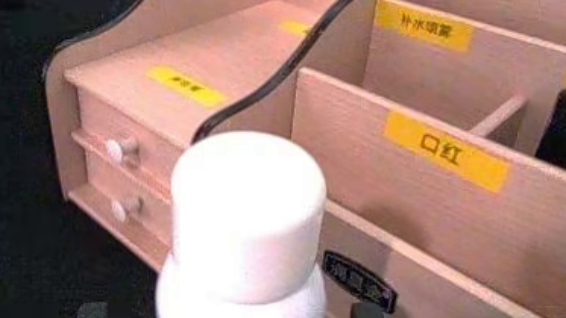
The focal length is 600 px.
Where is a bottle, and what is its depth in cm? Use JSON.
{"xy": [242, 270], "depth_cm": 12.9}
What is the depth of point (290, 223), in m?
0.12
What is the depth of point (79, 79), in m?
0.31
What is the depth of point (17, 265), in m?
0.31
